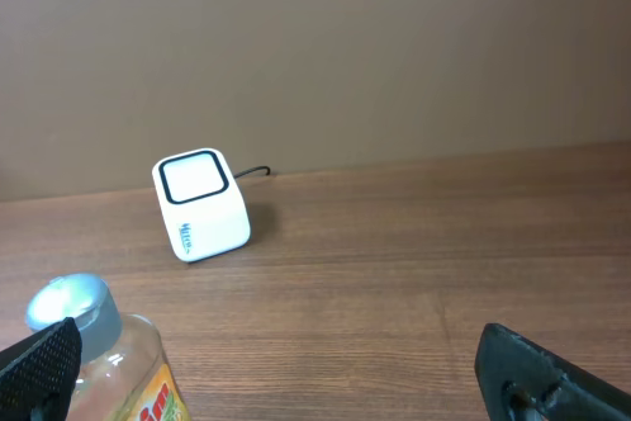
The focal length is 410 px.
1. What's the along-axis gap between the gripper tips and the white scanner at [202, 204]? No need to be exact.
The white scanner at [202, 204] is 33cm ahead.
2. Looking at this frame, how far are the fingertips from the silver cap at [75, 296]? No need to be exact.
10cm.
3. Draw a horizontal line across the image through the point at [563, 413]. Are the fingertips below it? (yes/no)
No.
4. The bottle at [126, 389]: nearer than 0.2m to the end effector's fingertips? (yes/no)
yes
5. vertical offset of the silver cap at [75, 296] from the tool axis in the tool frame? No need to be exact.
It's 3cm down in the gripper's frame.
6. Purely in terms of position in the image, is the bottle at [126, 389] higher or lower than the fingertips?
In the image, the bottle at [126, 389] appears lower than the fingertips.
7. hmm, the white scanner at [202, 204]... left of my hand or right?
Left, no doubt.
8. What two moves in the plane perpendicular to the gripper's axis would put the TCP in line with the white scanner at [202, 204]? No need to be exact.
You'd move 9cm to the left and 13cm down.
